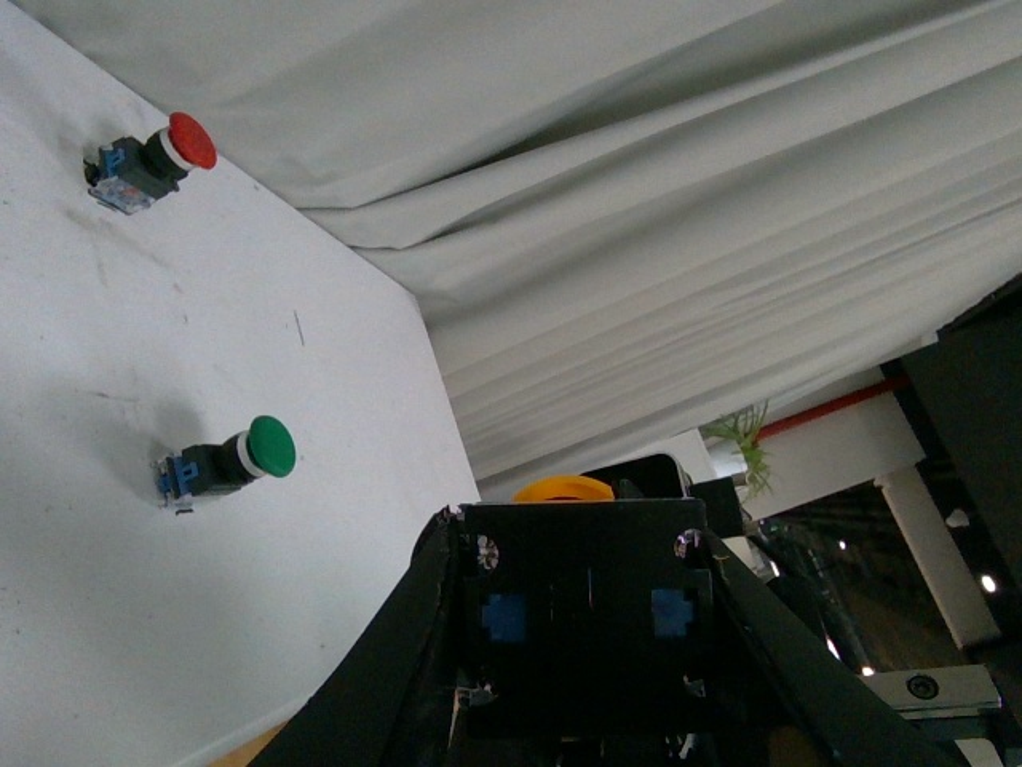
is a 2 centimeters opening between the fingers wide enough for the green button at <272, 446>? (Y/N)
Answer: N.
For reaching the red-capped button at <189, 136>, does the green button at <272, 446> go up or down in the picture?
Answer: up
